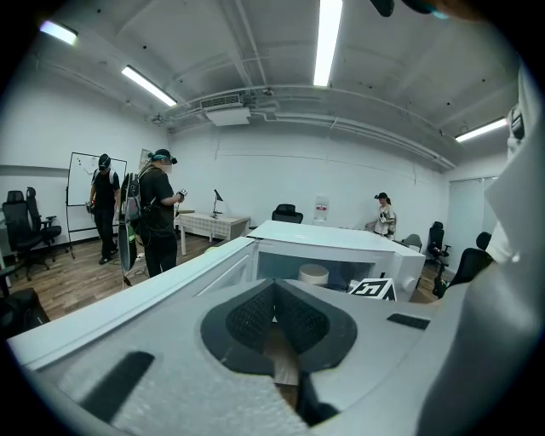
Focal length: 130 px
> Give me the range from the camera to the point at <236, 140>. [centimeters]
Its depth is about 286.6 cm.
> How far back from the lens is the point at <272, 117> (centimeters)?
Estimated at 229.0 cm.
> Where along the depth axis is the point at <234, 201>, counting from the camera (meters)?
It's roughly 2.953 m from the lens.
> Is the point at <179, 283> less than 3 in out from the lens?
no
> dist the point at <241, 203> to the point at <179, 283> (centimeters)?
293.2 cm or so.
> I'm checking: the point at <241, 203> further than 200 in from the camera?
no
